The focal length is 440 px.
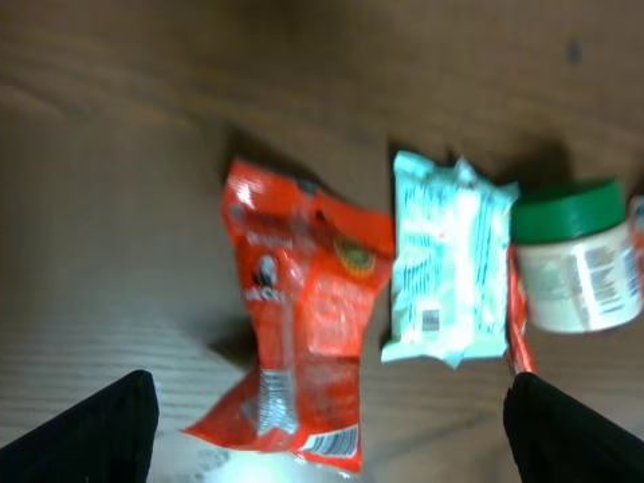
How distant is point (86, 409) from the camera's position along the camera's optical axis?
0.076 meters

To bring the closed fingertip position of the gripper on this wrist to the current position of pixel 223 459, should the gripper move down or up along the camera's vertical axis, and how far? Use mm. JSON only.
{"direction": "down", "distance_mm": 101}

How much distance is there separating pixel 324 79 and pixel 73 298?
192mm

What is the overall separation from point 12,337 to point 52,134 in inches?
4.43

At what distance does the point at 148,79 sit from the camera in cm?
24.3

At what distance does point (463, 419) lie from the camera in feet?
0.994

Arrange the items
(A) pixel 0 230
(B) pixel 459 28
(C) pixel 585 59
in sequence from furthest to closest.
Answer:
(C) pixel 585 59
(B) pixel 459 28
(A) pixel 0 230

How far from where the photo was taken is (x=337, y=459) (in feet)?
0.748

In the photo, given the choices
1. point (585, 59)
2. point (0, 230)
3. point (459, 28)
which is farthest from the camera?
point (585, 59)

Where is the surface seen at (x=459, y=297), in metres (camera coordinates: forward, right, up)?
(0.265, 0.084, -0.034)

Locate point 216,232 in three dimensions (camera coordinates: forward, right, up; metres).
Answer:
(0.258, -0.062, 0.005)

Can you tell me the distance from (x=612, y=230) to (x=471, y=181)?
3.20 inches

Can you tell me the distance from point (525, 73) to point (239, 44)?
0.191 meters

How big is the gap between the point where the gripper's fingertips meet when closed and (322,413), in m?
0.140

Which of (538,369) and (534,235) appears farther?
(538,369)

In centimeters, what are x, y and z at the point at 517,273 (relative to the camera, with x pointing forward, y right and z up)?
(27.3, 12.4, -2.0)

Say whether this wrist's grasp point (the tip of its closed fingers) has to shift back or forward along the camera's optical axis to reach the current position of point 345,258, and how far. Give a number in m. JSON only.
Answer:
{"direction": "forward", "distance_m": 0.151}

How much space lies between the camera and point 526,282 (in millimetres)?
261

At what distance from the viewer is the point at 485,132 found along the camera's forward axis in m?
0.291

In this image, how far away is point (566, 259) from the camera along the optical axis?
245mm

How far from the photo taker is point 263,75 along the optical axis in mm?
257

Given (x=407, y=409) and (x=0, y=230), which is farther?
(x=407, y=409)

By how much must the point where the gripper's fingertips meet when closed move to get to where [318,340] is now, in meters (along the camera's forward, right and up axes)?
(0.138, -0.002, -0.019)

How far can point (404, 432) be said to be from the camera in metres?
0.293

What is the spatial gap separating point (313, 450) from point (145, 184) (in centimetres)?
17.0

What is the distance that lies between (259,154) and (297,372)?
0.126m

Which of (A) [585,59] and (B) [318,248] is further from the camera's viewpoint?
(A) [585,59]
